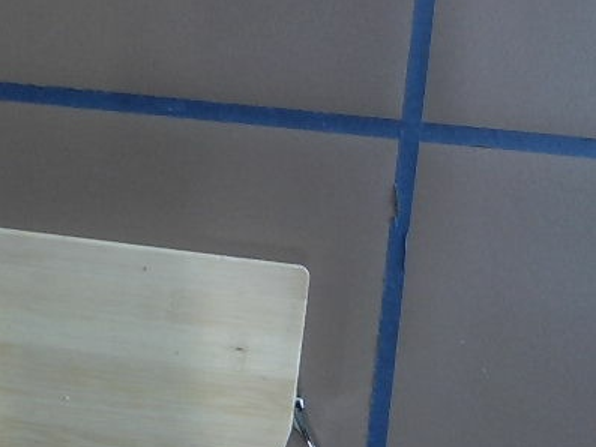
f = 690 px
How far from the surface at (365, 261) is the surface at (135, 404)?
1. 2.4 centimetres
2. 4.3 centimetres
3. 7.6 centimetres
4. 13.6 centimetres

4.

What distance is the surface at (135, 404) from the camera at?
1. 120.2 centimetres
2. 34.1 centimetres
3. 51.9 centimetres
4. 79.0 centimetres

2.

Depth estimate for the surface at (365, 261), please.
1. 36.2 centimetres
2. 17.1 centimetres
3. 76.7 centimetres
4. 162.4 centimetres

1.

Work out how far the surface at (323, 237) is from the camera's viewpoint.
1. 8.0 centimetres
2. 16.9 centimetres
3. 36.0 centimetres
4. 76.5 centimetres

3.

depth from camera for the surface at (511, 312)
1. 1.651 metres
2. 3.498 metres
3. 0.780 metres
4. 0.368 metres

4.

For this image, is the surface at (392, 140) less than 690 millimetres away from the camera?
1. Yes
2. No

1.

